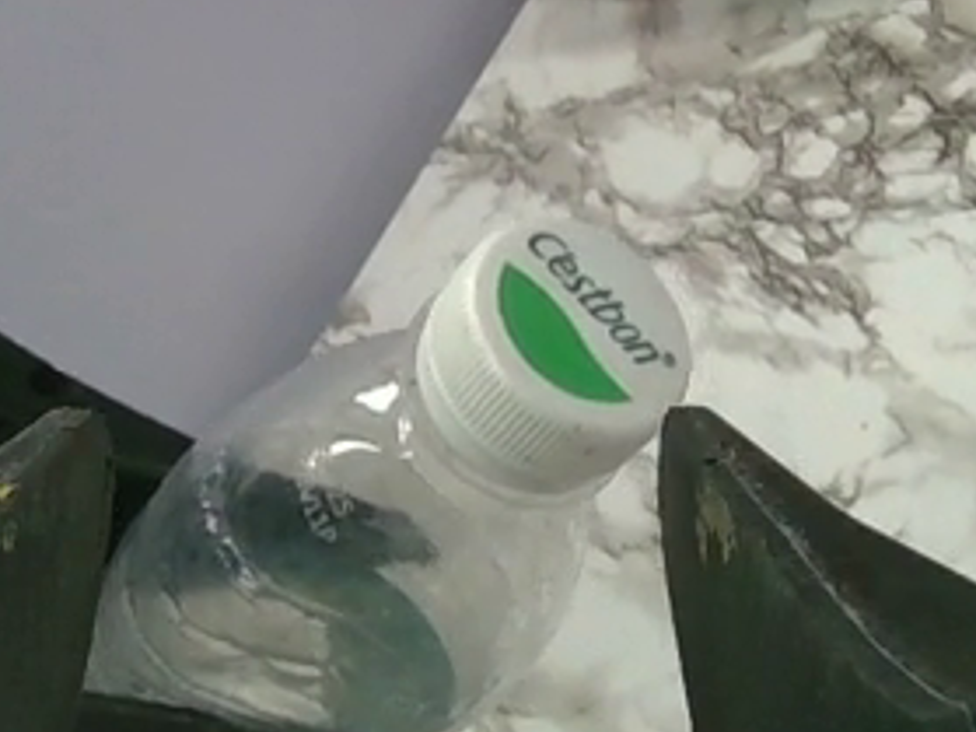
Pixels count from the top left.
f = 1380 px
Prompt: If a divider is placed between the bottle at [351, 565] and the white-and-green cap at [554, 348], on which side of it in the image does the white-and-green cap at [554, 348] end up, left or right?
Response: right

Prompt: If the camera image were flipped horizontally, on which side of the white-and-green cap at [554, 348] would the bottle at [351, 565] appear, right or left?
Response: right

Prompt: If you crop this photo a little at a time from the bottom edge, which of the white-and-green cap at [554, 348] or the bottle at [351, 565] gets cut off first?
Response: the bottle

Prompt: Would a sticker reading 'bigger of the pair' be misplaced if it went on the white-and-green cap at [554, 348] rather than the bottle at [351, 565]?
Response: yes

